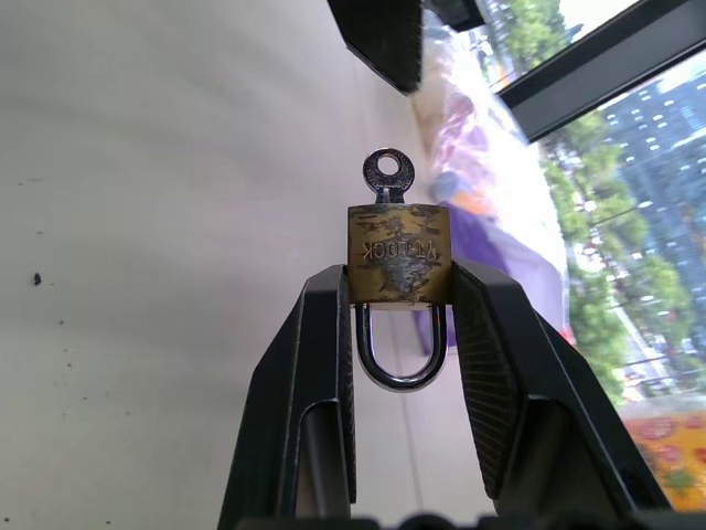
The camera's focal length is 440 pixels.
Do you know how wide the small scuffed brass padlock located at <398, 240> is?

Approximately 0.9 inches.

Next: overall length of the small scuffed brass padlock located at <398, 240>.

I make the small scuffed brass padlock located at <398, 240> about 2.5 inches.

What's the distance from my viewpoint to the small scuffed brass padlock located at <398, 240>?

Its depth is about 4.0 inches.

